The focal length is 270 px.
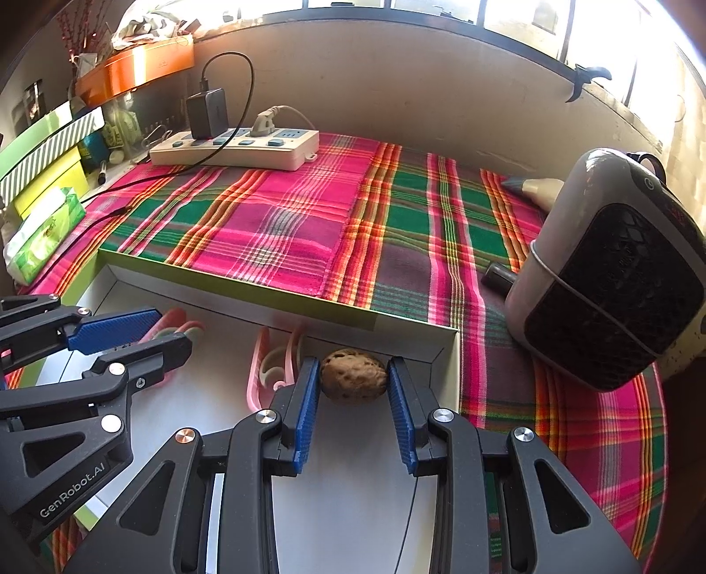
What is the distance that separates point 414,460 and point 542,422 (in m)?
0.111

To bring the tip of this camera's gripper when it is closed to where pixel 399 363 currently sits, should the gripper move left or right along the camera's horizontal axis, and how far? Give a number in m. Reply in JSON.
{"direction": "right", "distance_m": 0.019}

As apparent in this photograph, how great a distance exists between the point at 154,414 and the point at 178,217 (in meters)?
0.178

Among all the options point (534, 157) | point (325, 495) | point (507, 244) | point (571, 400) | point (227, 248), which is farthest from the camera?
point (534, 157)

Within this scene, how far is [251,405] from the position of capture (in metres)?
0.103

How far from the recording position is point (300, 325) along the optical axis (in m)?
0.134

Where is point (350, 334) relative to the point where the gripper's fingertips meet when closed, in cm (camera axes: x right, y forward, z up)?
(-0.2, 0.1, 1.8)

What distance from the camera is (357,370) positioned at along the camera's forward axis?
0.346ft

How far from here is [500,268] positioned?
0.181m

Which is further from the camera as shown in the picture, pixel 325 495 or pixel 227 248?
pixel 227 248

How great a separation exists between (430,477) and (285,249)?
0.546ft

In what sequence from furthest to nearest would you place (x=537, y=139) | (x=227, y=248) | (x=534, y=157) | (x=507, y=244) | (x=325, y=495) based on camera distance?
1. (x=534, y=157)
2. (x=537, y=139)
3. (x=507, y=244)
4. (x=227, y=248)
5. (x=325, y=495)

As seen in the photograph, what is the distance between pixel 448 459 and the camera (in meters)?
0.060

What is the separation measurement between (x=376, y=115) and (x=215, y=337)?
40.0 cm

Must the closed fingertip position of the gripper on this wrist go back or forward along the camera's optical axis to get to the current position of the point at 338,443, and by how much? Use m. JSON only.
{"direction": "back", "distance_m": 0.018}

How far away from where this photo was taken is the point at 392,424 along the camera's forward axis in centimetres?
11.8

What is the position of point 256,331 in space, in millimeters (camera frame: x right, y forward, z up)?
(-52, 142, -19)

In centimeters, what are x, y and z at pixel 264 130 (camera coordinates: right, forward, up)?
(-10.3, 27.1, 19.8)

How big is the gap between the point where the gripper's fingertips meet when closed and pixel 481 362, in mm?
76

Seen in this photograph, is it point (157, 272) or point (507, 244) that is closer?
point (157, 272)

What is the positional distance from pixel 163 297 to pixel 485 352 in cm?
20.9

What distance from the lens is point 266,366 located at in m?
0.122

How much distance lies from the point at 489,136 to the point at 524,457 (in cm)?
43.4

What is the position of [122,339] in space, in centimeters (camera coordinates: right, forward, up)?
(-11.7, 10.2, -2.2)

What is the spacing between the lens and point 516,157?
0.335m

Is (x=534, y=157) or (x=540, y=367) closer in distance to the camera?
(x=540, y=367)

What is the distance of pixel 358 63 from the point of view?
304 mm
